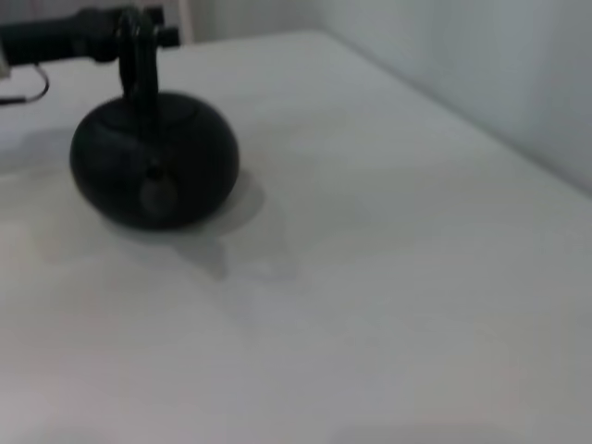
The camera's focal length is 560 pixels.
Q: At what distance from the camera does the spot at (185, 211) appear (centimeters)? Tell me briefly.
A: The camera sees the spot at (185, 211) at a depth of 41.5 centimeters.
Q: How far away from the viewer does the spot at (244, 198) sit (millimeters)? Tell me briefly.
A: Relative to the camera, the spot at (244, 198) sits at a depth of 468 millimeters.
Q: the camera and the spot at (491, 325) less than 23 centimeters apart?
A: Nope
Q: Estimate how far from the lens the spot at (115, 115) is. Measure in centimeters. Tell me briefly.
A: The distance from the camera to the spot at (115, 115) is 40.5 centimeters.
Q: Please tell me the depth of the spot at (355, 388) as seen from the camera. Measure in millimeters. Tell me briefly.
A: The distance between the lens and the spot at (355, 388) is 310 millimeters.
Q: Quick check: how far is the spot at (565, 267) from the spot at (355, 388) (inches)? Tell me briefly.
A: From the spot at (565, 267) to the spot at (355, 388) it is 7.1 inches.
